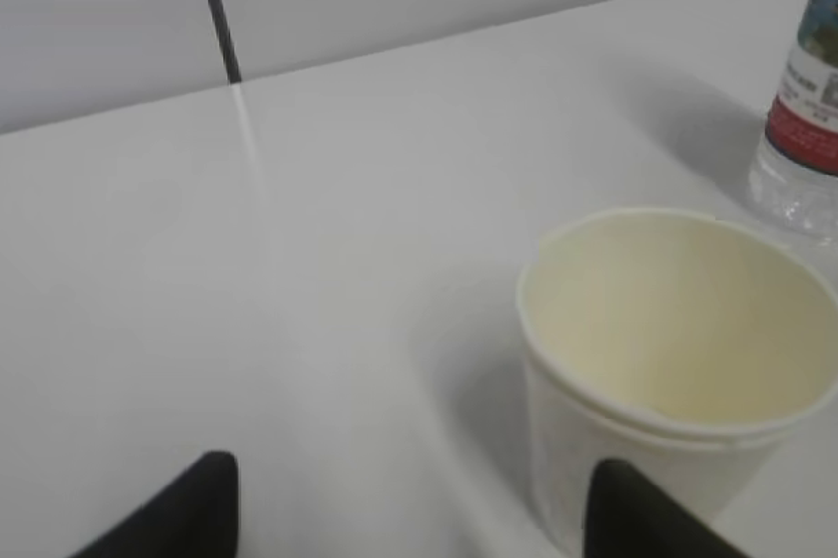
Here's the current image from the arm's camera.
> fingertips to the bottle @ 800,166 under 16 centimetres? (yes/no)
No.
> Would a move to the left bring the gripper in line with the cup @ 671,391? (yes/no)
No.
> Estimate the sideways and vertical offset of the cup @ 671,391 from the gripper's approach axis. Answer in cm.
8.2 centimetres to the right; 2.7 centimetres down.
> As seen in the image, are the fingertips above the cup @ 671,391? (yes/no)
No.
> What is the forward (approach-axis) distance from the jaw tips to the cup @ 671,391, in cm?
About 9.6 centimetres.
